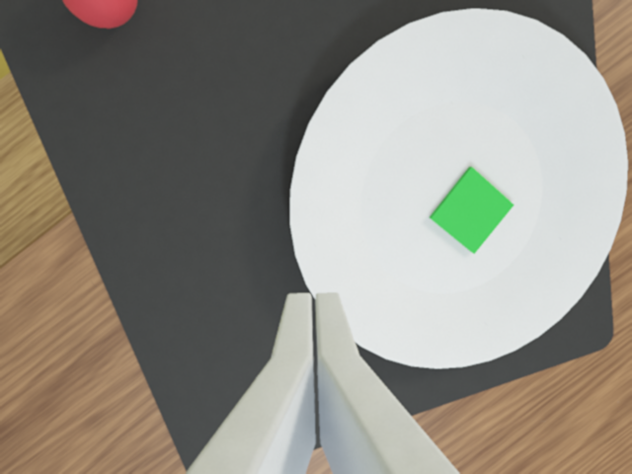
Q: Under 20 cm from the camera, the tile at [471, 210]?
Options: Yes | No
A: No
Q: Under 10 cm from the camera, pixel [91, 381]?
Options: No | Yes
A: No
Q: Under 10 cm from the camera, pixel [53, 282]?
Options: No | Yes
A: No
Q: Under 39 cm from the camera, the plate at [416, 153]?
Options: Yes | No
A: Yes
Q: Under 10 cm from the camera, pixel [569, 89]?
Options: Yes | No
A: No
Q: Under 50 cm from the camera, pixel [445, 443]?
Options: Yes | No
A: Yes
